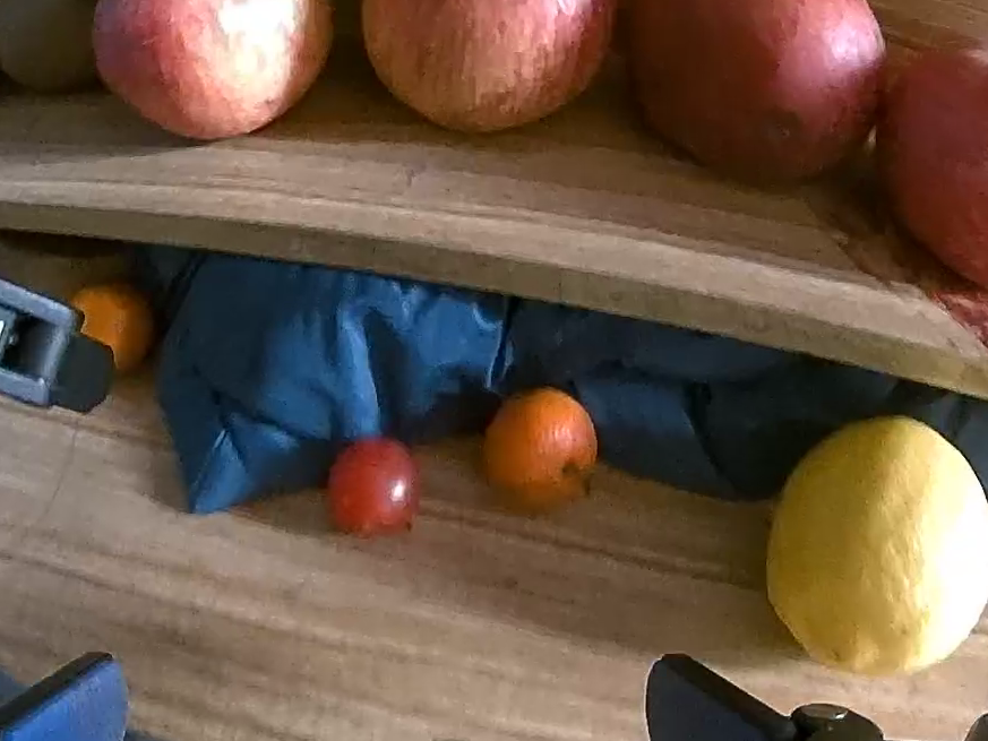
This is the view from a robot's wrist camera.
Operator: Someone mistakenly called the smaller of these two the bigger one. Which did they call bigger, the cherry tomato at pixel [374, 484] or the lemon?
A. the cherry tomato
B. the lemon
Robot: A. the cherry tomato
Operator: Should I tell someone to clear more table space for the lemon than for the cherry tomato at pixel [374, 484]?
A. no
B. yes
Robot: B. yes
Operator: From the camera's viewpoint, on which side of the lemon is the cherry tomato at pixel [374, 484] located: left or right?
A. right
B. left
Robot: B. left
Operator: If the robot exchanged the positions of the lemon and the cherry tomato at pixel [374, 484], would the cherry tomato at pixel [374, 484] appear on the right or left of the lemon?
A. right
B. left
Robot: A. right
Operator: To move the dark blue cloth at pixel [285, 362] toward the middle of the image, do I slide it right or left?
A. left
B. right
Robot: B. right
